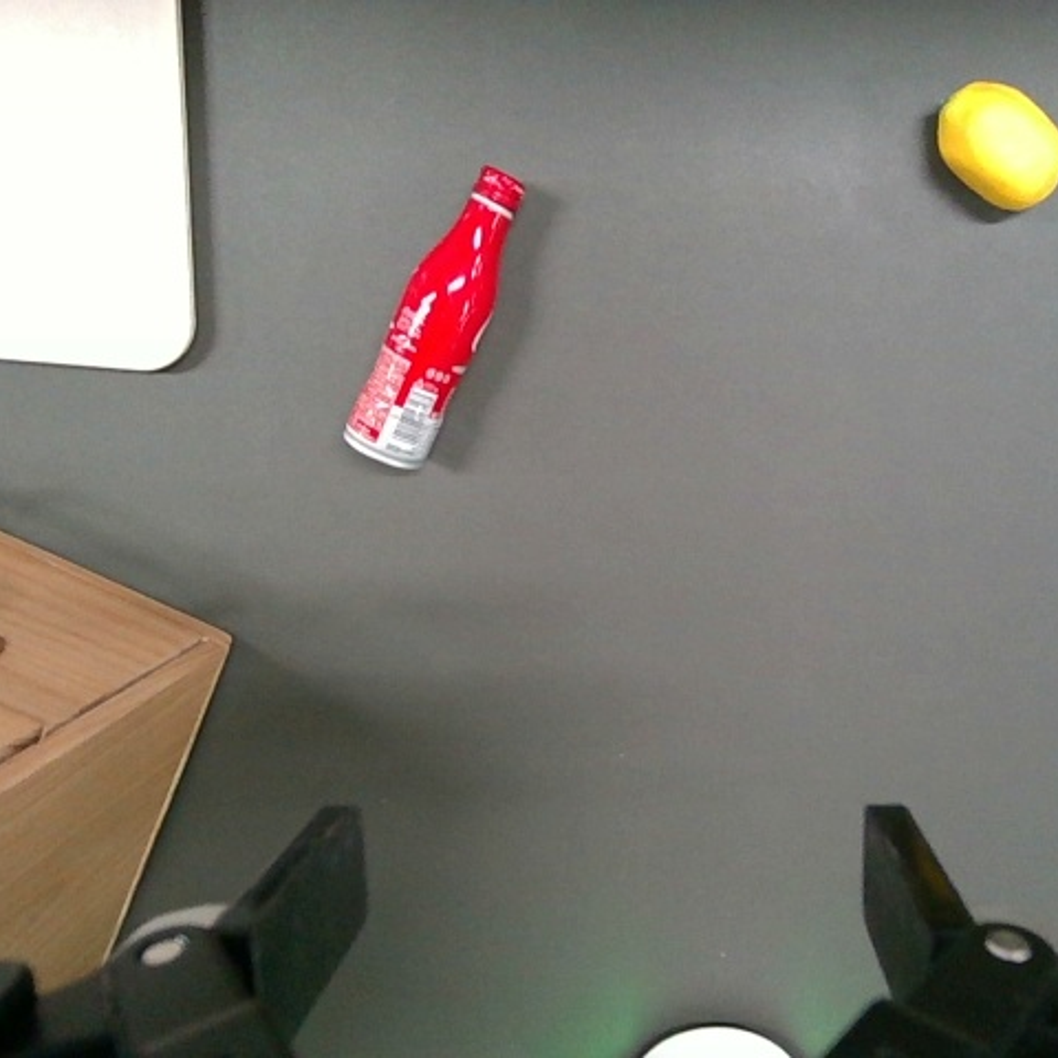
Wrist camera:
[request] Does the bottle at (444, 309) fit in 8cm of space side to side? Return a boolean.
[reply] true
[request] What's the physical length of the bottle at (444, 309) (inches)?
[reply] It's about 7.5in long.
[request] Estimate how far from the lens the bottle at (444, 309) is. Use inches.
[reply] Estimated at 19.8in.
